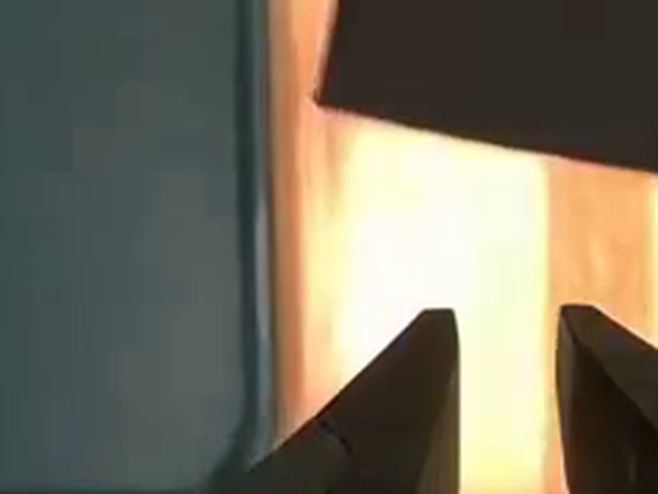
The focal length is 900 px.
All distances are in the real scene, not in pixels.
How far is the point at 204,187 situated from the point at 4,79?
11.3 cm

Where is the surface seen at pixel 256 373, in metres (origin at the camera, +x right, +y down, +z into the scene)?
(-0.029, 0.053, 0.396)

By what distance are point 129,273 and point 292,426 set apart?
0.103 m

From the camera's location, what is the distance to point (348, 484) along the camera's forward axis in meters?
0.065

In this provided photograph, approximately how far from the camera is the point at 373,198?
0.402 m

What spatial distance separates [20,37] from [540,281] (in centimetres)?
26.9

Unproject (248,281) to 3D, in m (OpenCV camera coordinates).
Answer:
(-0.033, 0.014, 0.397)

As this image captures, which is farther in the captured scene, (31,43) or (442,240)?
(31,43)

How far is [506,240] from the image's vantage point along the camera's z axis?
1.274 feet

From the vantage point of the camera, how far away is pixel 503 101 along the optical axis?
0.384 metres

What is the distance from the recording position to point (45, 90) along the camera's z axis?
17.22 inches

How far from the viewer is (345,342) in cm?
40.5

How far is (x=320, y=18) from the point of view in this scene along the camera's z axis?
16.07 inches

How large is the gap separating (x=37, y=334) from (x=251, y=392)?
0.110 meters

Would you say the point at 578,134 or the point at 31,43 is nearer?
the point at 578,134

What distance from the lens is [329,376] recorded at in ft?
1.335

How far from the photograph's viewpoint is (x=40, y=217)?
437 mm

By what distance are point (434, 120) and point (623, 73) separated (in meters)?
0.084

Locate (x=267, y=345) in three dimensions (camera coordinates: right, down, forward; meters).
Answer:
(-0.025, 0.042, 0.396)

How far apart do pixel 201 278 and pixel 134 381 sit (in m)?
0.056
